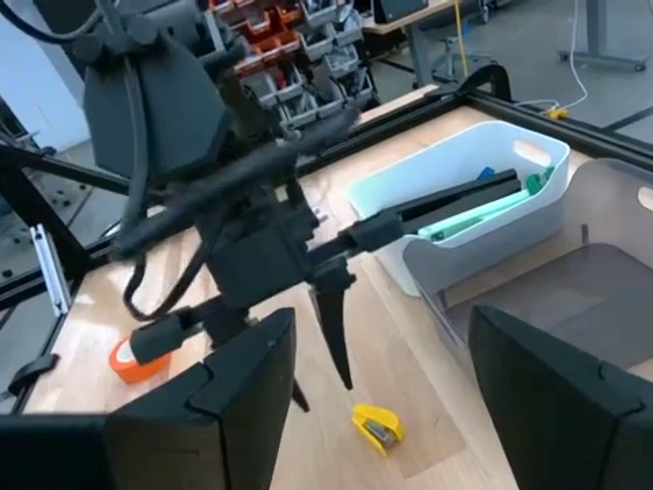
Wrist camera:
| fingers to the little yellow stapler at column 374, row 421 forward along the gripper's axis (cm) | 15.5 |
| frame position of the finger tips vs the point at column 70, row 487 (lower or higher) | higher |
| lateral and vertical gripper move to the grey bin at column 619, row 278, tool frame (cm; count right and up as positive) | [21.8, -9.4] |
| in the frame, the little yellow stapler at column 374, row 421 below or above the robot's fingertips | below |
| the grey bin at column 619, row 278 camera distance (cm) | 35.9 |
